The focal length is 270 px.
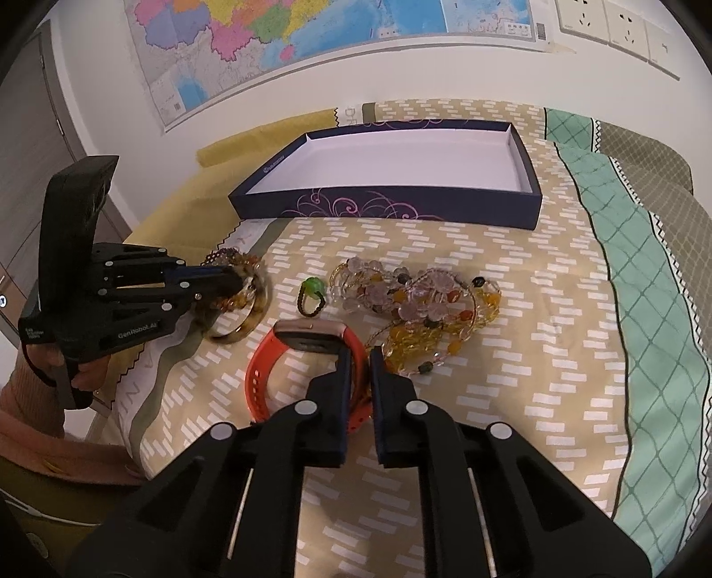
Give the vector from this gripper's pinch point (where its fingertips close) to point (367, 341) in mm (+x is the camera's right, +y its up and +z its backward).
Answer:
(4, 6, -20)

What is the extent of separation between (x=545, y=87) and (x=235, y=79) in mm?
578

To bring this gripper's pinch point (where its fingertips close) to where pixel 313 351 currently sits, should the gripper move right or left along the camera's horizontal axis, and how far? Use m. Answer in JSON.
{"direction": "left", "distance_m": 0.026}

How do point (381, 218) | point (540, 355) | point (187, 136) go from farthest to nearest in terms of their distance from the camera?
point (187, 136) → point (381, 218) → point (540, 355)

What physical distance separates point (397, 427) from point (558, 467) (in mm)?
85

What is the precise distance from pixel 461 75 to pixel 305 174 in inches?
11.27

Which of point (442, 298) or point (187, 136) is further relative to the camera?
point (187, 136)

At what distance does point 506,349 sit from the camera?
0.125 metres

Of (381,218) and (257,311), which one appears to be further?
(381,218)

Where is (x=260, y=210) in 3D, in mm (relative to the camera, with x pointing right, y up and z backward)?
(-103, 78, -266)

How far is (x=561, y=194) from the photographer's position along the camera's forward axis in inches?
7.68

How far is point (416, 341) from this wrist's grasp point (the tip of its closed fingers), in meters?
0.031

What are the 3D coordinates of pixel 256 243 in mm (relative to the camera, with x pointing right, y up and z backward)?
(-96, 40, -244)

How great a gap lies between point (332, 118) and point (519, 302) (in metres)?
0.431

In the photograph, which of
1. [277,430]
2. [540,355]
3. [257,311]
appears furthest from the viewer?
[257,311]

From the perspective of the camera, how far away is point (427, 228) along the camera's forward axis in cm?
20.3

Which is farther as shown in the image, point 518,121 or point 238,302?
point 518,121

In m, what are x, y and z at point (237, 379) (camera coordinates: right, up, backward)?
(-0.074, -0.057, -0.150)

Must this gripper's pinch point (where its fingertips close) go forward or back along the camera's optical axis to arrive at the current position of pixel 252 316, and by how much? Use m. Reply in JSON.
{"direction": "forward", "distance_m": 0.052}

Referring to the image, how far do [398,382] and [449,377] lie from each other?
4.3 cm

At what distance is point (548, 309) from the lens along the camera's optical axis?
131 millimetres

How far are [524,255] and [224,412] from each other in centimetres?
21.3

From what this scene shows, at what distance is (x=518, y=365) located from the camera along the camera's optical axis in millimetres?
117

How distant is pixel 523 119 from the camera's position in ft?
0.966

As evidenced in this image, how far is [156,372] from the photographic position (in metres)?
0.162

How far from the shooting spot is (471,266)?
167 mm

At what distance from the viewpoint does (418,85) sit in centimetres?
34.1
